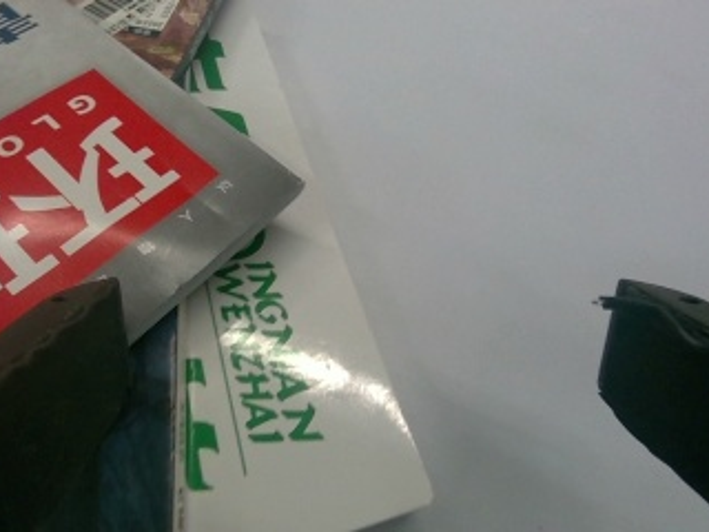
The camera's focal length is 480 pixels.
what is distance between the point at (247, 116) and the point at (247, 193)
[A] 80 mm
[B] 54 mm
B
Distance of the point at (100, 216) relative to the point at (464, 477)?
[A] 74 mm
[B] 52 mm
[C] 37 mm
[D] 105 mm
D
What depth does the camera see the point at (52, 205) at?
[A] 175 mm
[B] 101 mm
B
